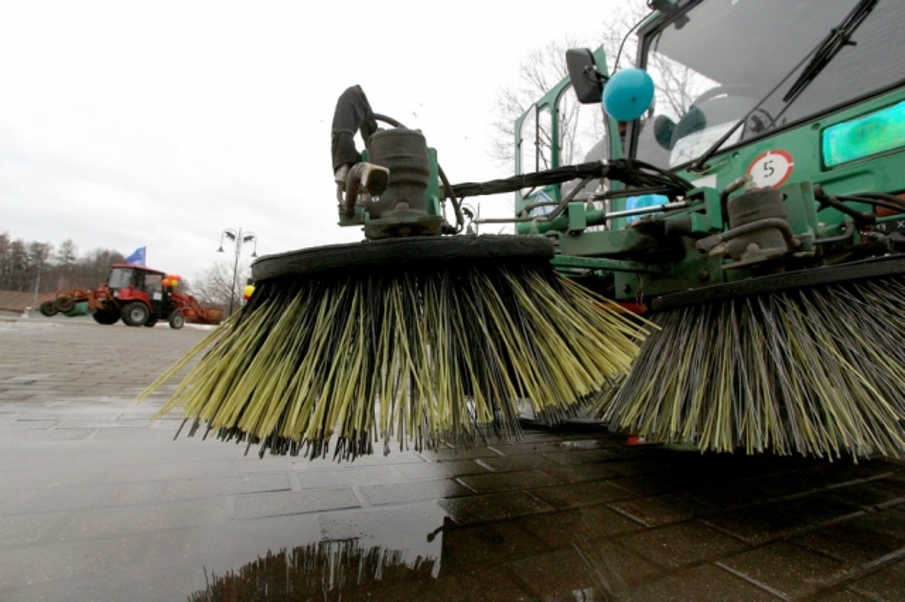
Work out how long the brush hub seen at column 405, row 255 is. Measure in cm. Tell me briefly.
close to 51.7 centimeters

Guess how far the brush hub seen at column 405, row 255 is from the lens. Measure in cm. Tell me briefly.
I'd estimate 99.0 centimeters.

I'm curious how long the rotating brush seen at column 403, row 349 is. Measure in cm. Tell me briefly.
I'd say 85.6 centimeters.

